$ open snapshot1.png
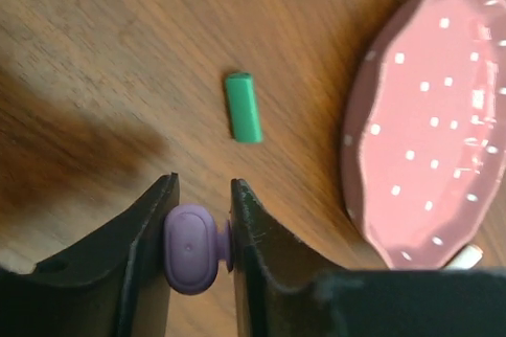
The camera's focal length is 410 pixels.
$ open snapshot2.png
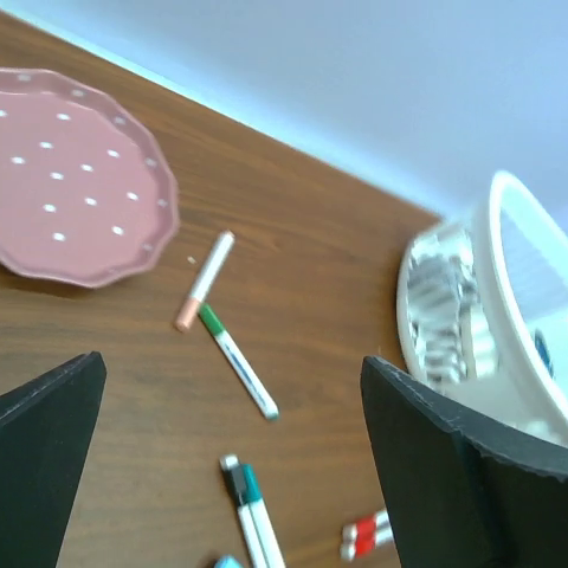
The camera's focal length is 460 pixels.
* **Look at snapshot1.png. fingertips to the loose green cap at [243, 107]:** 45 millimetres
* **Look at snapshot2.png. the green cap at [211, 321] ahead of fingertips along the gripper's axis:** 175 millimetres
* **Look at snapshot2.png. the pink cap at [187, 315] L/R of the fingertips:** left
